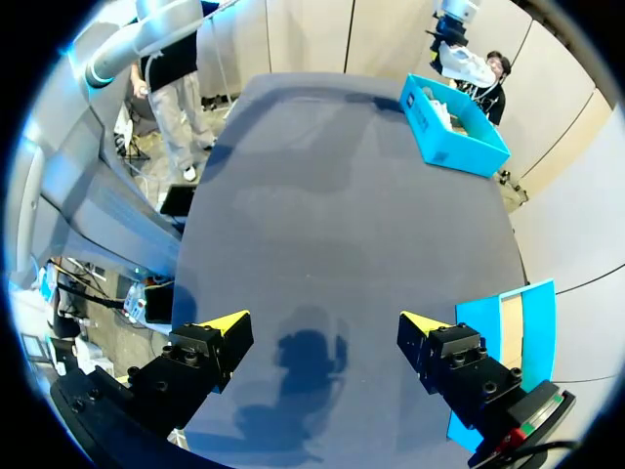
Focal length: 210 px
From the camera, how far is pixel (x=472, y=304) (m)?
0.387 m.
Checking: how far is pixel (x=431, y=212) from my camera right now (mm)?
475 mm.
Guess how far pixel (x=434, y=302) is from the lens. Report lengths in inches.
15.5 in.
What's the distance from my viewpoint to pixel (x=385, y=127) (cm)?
58.3 cm.
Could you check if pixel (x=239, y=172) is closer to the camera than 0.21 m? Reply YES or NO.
NO.
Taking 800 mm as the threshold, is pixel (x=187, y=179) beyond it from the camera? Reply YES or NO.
YES.
